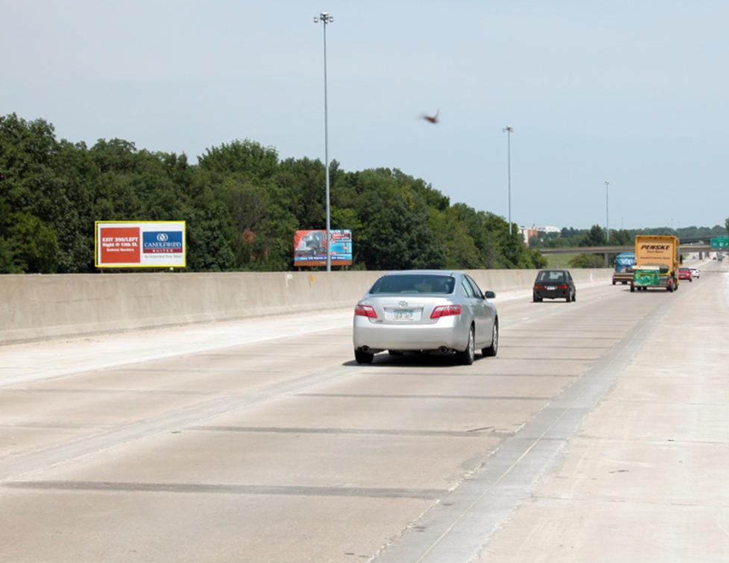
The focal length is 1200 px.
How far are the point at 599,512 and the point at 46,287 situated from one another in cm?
1777

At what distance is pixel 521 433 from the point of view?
37.9ft

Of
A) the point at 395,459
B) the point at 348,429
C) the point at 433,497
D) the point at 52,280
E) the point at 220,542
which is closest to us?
the point at 220,542

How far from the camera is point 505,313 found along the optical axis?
40030mm

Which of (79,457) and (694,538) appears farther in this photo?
(79,457)

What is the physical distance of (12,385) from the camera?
1603 cm

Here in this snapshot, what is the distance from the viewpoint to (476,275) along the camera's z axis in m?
63.0

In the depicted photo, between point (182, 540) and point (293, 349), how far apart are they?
15.8 m

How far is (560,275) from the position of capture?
171 feet

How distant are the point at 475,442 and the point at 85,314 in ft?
52.6

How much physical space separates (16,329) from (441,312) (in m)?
9.03

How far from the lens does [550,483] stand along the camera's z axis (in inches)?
350

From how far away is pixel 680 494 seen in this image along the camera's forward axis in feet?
27.7

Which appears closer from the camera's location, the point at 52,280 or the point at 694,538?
the point at 694,538

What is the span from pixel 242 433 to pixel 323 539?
14.8 ft

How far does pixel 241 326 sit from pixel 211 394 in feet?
52.5

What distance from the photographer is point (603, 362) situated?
1960cm

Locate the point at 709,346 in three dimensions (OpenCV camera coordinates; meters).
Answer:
(6.69, 1.25, 23.21)

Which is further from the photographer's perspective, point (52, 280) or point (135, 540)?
point (52, 280)

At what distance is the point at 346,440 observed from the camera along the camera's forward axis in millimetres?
11153

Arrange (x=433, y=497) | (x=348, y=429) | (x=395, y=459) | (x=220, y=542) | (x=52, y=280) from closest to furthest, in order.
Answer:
(x=220, y=542), (x=433, y=497), (x=395, y=459), (x=348, y=429), (x=52, y=280)

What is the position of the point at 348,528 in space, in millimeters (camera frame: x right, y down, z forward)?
(-103, 1542, 7458)

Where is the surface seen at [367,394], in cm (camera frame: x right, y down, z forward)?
(4, 142, 1511)
